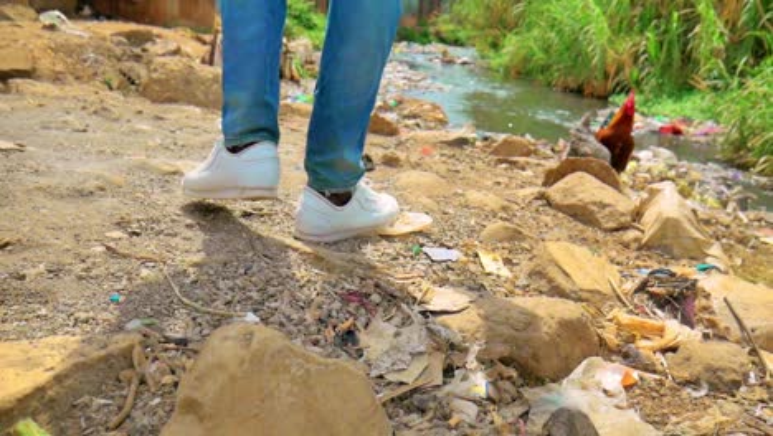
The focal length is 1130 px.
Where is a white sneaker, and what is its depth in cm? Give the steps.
Position in the image: (344, 217)
Edge pixels: (296, 222), (398, 207)
Size in pixels = √((398 - 296)² + (222 - 207)²) = 103 px
Actual size ≈ 26.5 cm
Distance from the camera = focal length × actual size / size in pixels = 1130 × 26.5 / 103 = 290.7 cm
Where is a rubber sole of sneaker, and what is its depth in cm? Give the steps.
Position in the image: (235, 194)
Edge pixels: (184, 194), (278, 194)
Size in pixels = 278 - 184 = 94 px
Actual size ≈ 23.5 cm
Distance from the camera = focal length × actual size / size in pixels = 1130 × 23.5 / 94 = 282.5 cm
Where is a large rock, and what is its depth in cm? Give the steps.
Position in the image: (529, 334)
Edge pixels: (438, 317), (598, 345)
Size in pixels = √((598 - 438)² + (345 - 317)²) = 162 px
Actual size ≈ 38.1 cm
Distance from the camera = focal length × actual size / size in pixels = 1130 × 38.1 / 162 = 265.8 cm
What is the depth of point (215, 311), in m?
2.503
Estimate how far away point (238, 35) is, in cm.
272.5
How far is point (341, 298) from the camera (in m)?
2.648
